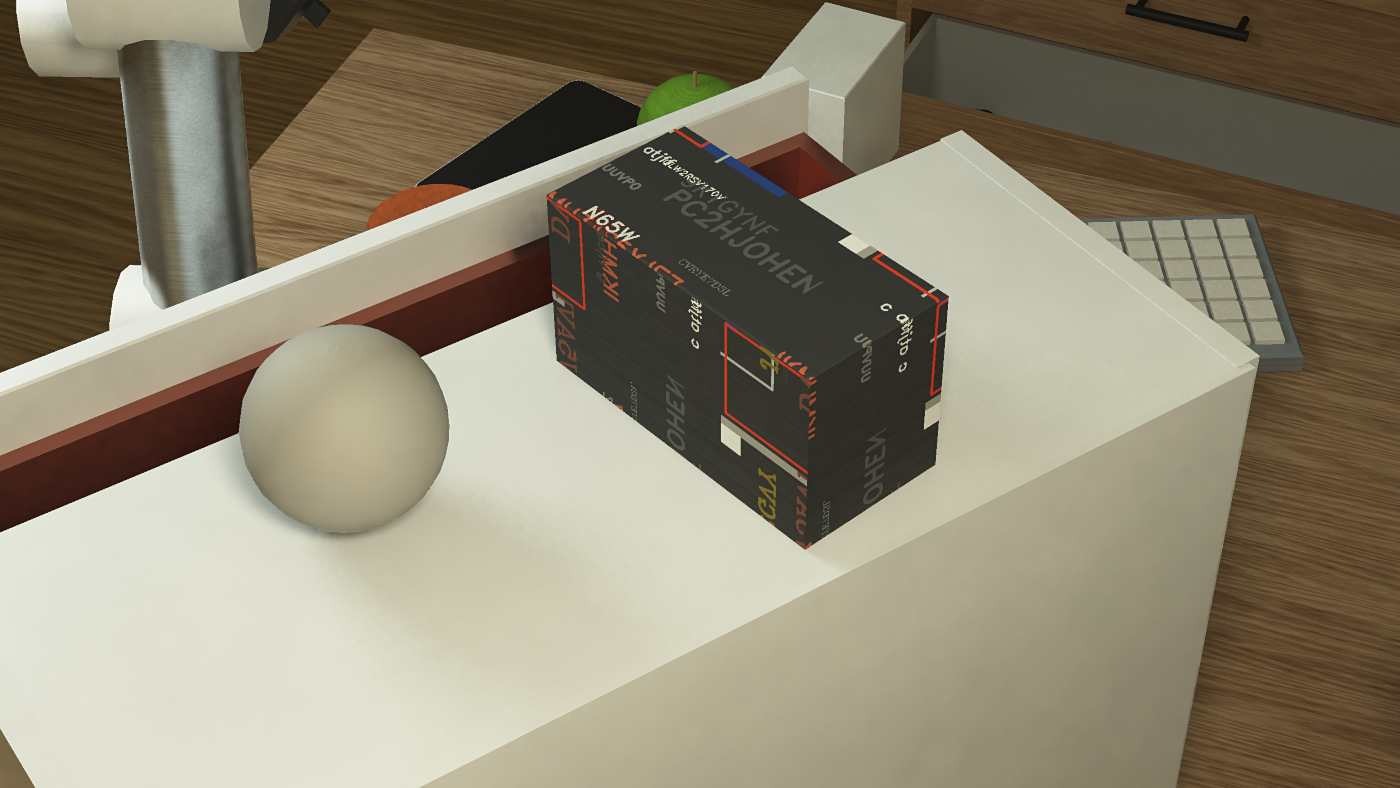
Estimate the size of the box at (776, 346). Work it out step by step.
Real span ≈ 15.4 cm
Edges: (564, 185), (932, 465)
Span in the image = sqrt((932 - 564)^2 + (465 - 185)^2) = 462 px
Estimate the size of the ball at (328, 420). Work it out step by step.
Real span ≈ 6.5 cm
Edges: (251, 382), (437, 475)
Span in the image = sqrt((437 - 251)^2 + (475 - 382)^2) = 208 px
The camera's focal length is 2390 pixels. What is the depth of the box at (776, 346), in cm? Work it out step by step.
Depth = focal length * real span / span in the image = 2390 * 15.4 / 462 = 79.7 cm
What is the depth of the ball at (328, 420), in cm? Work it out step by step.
Depth = focal length * real span / span in the image = 2390 * 6.5 / 208 = 74.7 cm
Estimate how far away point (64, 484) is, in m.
0.880
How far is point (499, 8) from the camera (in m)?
2.822
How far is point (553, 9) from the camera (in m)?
2.819
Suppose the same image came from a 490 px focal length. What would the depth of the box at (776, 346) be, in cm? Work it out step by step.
Depth = focal length * real span / span in the image = 490 * 15.4 / 462 = 16.3 cm
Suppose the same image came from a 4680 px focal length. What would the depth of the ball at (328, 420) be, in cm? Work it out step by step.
Depth = focal length * real span / span in the image = 4680 * 6.5 / 208 = 146.2 cm
